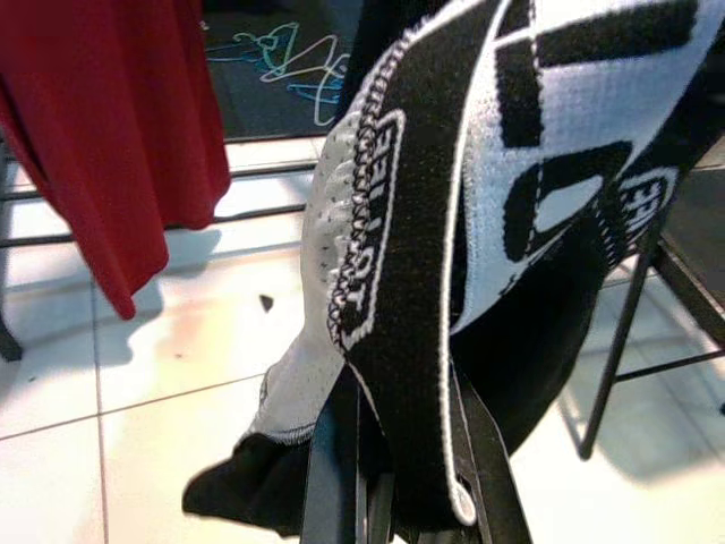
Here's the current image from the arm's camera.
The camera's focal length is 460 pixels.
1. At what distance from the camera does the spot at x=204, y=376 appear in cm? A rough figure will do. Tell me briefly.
Roughly 79cm from the viewpoint.
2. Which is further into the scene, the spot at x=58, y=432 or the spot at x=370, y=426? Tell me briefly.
The spot at x=58, y=432 is the more distant one.
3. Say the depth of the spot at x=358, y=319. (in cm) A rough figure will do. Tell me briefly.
Depth: 7cm.
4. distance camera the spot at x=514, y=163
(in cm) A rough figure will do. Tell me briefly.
6cm, roughly.
